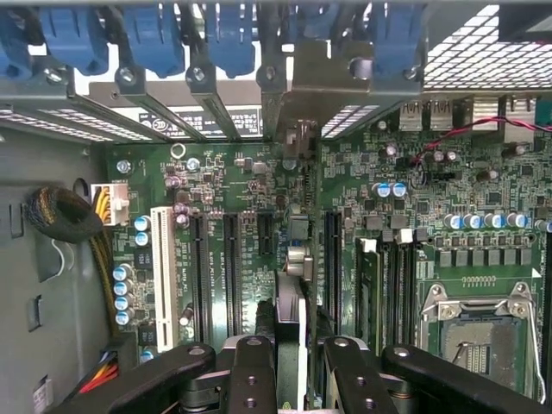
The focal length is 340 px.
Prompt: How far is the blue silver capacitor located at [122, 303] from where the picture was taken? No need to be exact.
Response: Approx. 20 cm.

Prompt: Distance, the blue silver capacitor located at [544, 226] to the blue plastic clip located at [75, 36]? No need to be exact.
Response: Approx. 26 cm.

